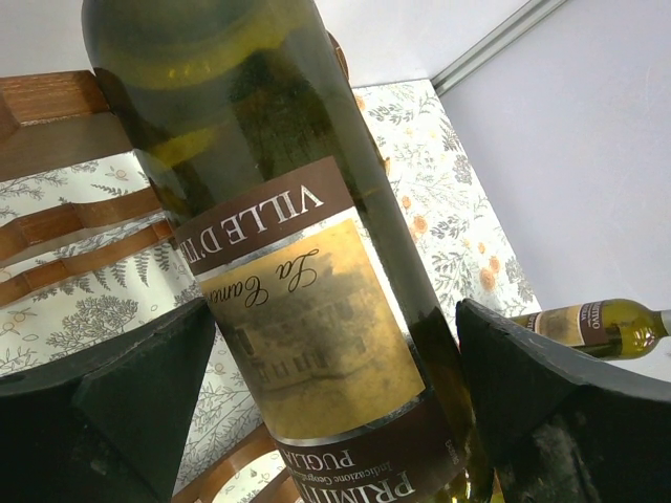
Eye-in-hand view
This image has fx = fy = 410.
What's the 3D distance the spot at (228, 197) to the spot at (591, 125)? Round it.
69 cm

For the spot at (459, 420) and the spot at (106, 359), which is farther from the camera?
the spot at (459, 420)

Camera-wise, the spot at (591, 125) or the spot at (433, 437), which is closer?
the spot at (433, 437)

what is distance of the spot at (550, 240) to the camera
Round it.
72 cm

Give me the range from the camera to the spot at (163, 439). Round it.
11 cm

